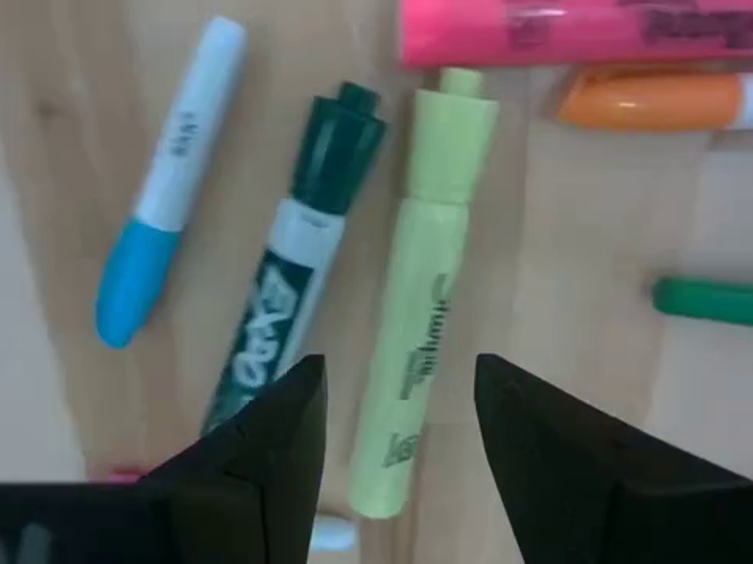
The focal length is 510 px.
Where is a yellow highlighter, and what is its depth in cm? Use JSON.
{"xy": [421, 296], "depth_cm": 12.4}
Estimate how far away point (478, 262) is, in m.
0.137
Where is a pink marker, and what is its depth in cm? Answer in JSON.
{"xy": [619, 29], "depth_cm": 10.2}
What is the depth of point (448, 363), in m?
0.148
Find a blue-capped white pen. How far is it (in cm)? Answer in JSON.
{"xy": [169, 202], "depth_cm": 12.5}
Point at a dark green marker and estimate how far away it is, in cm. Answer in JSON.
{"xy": [295, 296], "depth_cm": 12.6}
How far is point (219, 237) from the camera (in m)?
0.137
